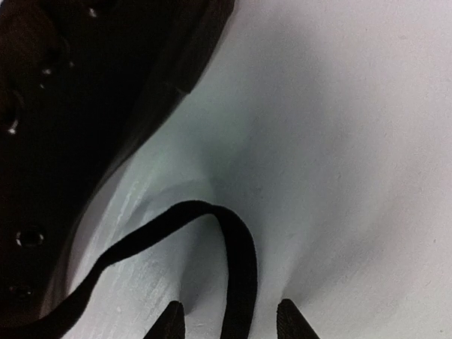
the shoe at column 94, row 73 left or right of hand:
Left
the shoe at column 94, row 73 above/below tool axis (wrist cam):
Up by 3 inches
